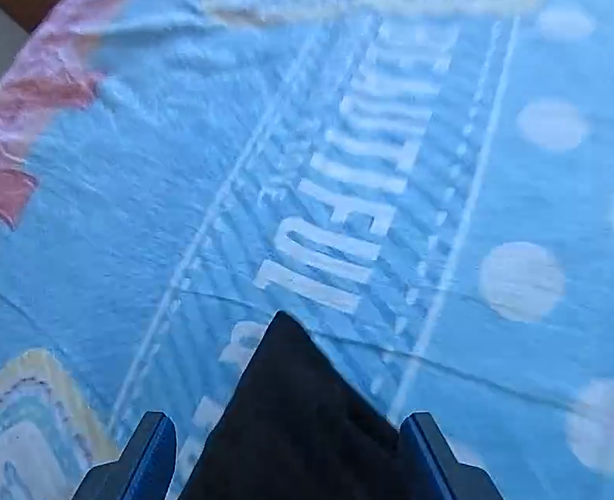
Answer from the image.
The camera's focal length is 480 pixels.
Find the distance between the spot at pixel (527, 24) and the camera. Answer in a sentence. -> Seen from the camera, the spot at pixel (527, 24) lies at a depth of 8.1 inches.
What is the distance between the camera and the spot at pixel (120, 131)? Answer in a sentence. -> The camera sees the spot at pixel (120, 131) at a depth of 12.6 inches.
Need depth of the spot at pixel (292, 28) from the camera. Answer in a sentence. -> The distance between the lens and the spot at pixel (292, 28) is 11.3 inches.
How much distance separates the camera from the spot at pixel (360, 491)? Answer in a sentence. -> The spot at pixel (360, 491) is at a depth of 5.0 inches.
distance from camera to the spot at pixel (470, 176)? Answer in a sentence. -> The distance between the camera and the spot at pixel (470, 176) comes out to 7.2 inches.
